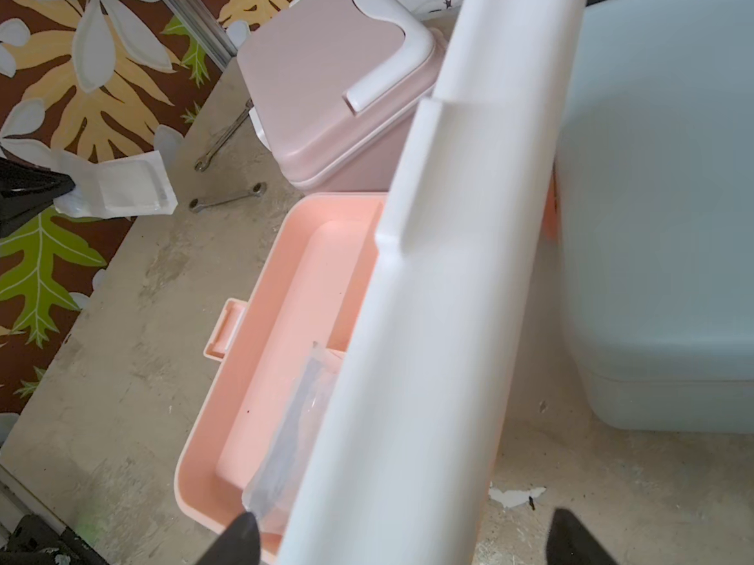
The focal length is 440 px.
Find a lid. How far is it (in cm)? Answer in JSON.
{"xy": [331, 64], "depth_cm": 35.9}
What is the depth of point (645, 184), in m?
0.201
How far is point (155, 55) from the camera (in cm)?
76.7
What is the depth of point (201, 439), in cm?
28.9
